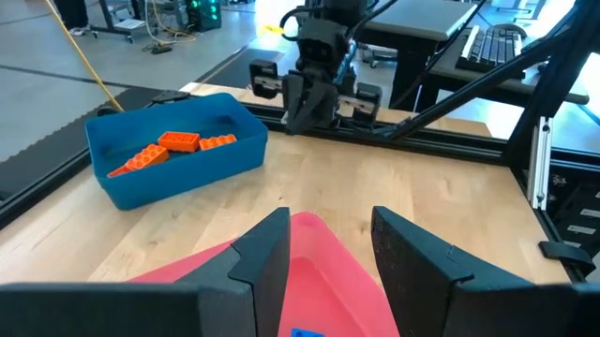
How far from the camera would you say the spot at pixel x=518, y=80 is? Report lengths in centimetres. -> 72.6
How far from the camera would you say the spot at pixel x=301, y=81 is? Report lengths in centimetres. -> 39.8
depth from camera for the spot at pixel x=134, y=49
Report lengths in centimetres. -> 360.3
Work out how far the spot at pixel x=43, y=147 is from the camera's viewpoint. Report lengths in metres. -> 1.965
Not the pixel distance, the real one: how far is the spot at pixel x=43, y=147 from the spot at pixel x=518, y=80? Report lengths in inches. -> 100.0
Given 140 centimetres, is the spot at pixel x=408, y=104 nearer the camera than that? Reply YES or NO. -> YES
